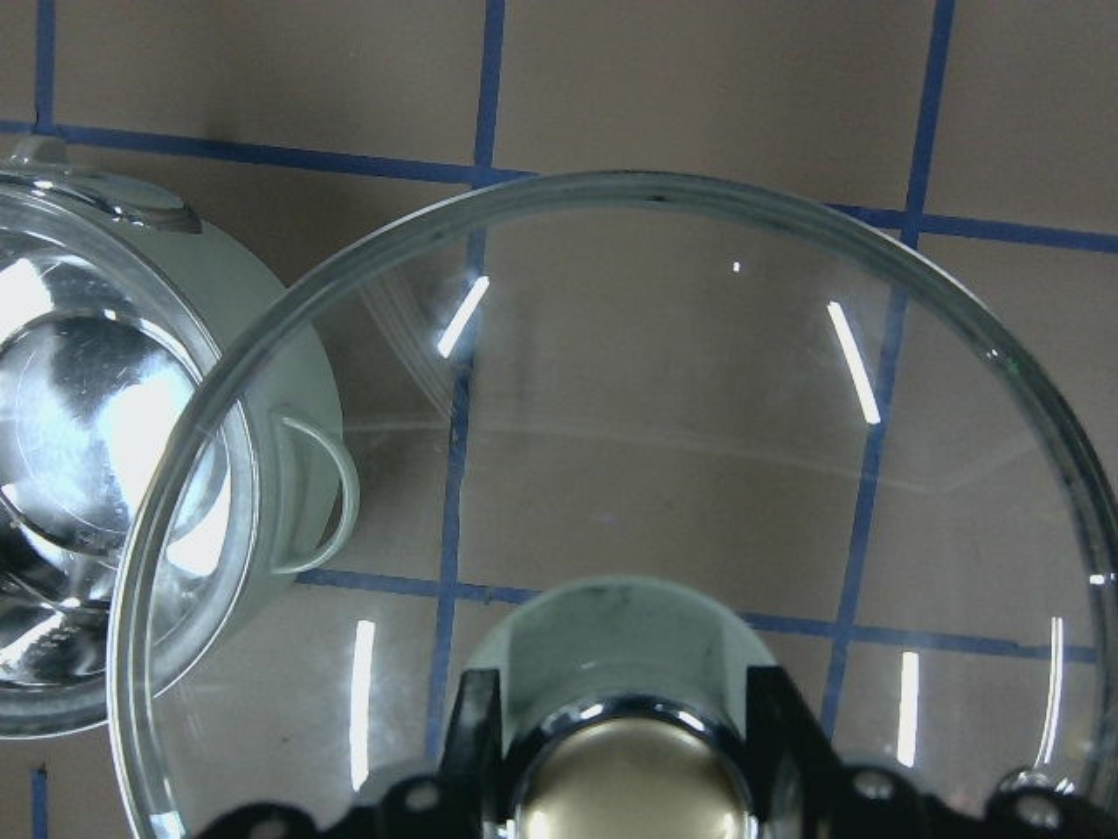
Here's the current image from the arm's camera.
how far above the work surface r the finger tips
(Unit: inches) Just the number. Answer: 12.1
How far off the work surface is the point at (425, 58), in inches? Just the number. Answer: 0.0
